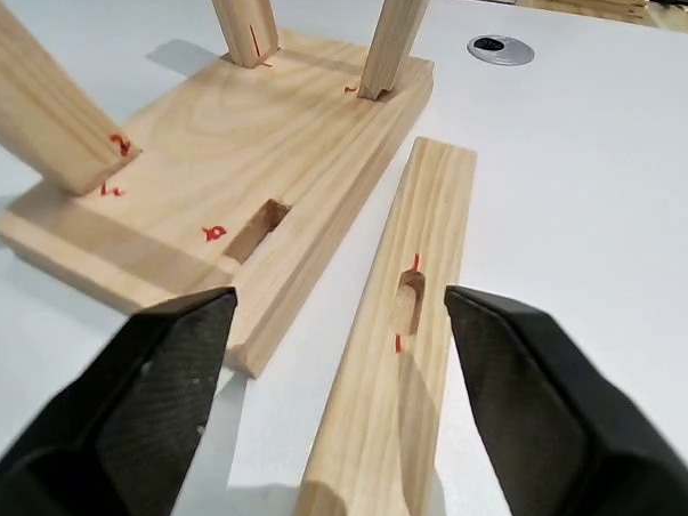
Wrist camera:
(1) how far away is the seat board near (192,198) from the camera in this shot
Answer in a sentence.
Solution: From the viewpoint of this photo, the seat board near (192,198) is 16.4cm away.
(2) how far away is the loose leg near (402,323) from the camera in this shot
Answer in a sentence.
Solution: From the viewpoint of this photo, the loose leg near (402,323) is 13.9cm away.
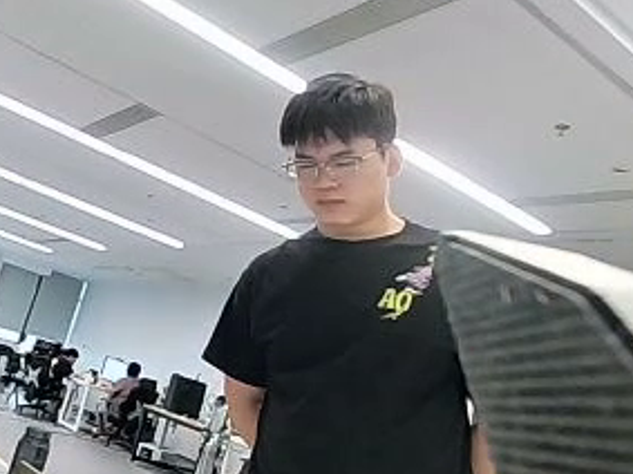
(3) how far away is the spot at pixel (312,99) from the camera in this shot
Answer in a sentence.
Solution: From the viewpoint of this photo, the spot at pixel (312,99) is 113.4cm away.
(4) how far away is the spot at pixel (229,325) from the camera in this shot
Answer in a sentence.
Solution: From the viewpoint of this photo, the spot at pixel (229,325) is 129.6cm away.
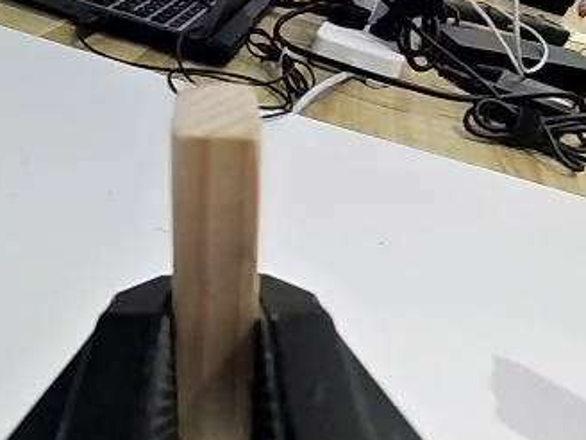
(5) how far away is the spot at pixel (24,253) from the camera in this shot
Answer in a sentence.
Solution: From the viewpoint of this photo, the spot at pixel (24,253) is 24.2cm away.
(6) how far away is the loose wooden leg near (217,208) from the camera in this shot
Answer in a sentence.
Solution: From the viewpoint of this photo, the loose wooden leg near (217,208) is 7.1cm away.
